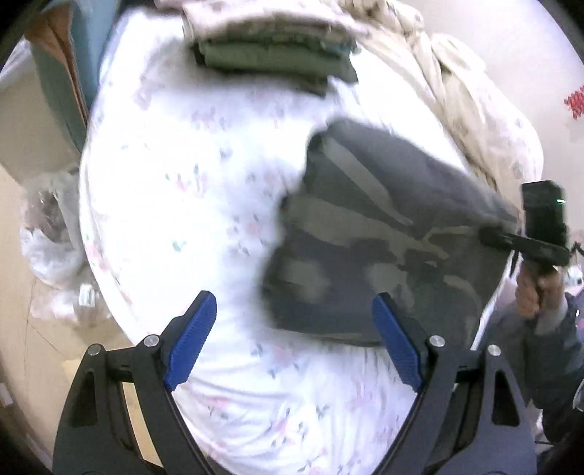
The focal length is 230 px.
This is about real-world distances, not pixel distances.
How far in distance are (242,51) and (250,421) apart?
17.93 inches

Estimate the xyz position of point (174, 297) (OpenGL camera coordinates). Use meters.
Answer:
(-0.110, -0.059, -0.184)

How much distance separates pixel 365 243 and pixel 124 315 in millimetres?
229

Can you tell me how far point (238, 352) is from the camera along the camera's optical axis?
0.175 meters

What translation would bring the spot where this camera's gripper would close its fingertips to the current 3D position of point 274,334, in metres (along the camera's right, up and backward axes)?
(-0.017, -0.058, -0.065)

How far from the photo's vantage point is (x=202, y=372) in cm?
15.4

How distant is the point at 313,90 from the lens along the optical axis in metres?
0.367

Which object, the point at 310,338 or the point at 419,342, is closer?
the point at 419,342

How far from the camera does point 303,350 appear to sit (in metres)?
0.197

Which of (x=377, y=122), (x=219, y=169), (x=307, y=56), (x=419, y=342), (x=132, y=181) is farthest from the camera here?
(x=377, y=122)

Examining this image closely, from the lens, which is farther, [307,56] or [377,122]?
[377,122]

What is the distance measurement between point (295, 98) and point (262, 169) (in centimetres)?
18.0

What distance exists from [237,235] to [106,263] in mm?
143

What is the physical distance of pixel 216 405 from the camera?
0.492 feet

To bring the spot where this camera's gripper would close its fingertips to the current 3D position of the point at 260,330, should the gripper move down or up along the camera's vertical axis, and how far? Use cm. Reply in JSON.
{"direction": "down", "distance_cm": 5.4}

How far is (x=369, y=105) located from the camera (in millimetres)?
431

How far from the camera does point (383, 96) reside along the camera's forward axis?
0.482 m

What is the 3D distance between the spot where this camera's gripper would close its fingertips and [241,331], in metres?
0.090

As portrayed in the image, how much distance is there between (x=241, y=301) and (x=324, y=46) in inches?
16.75

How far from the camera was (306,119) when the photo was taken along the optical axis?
0.337 meters

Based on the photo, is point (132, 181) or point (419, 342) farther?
point (132, 181)

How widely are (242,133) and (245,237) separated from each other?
0.149 m

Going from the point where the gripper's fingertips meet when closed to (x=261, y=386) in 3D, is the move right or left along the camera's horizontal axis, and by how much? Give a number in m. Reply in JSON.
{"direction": "left", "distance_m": 0.028}

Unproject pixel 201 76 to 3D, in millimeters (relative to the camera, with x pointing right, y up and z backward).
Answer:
(-148, 257, -278)

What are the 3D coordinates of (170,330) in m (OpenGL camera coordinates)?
(-0.049, -0.038, -0.075)

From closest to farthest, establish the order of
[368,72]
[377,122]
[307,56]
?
[307,56]
[377,122]
[368,72]

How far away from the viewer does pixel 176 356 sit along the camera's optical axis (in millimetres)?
64
